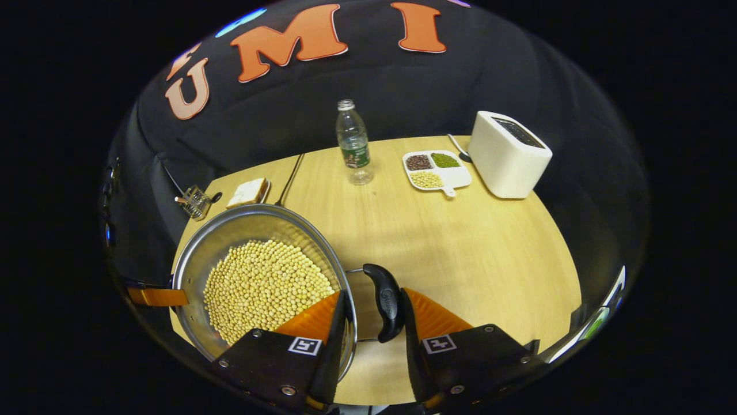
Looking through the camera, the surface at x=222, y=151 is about 21.1 inches away.
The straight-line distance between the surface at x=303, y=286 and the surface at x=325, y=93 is 22.2 inches.
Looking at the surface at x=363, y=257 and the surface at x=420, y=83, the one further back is the surface at x=420, y=83.
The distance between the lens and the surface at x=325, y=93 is 17.2 inches.
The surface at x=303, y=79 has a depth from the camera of 15.1 inches.
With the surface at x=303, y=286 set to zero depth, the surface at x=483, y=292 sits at 1.2 inches.
